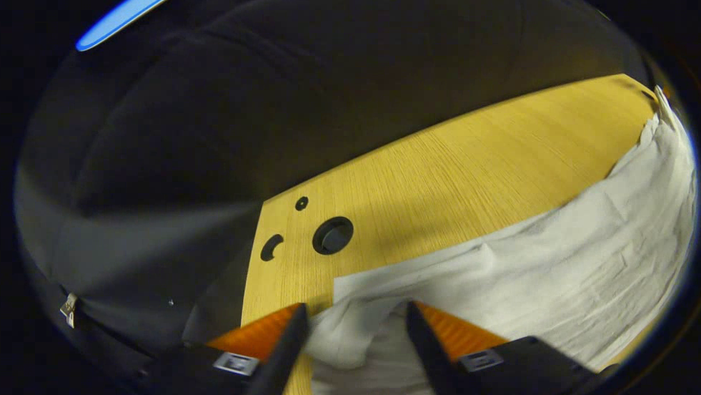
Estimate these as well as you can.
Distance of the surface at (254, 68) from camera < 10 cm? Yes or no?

No

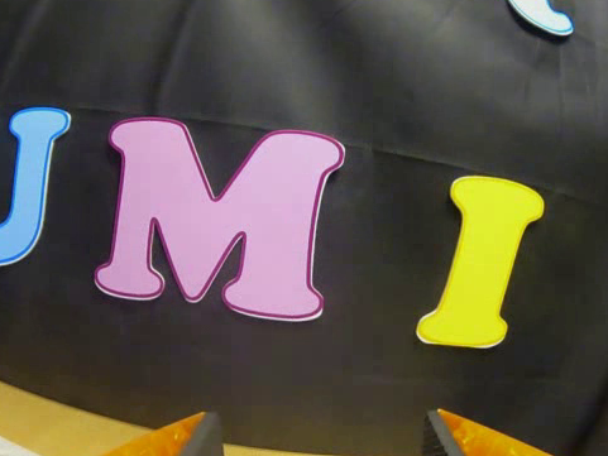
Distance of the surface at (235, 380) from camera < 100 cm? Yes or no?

Yes

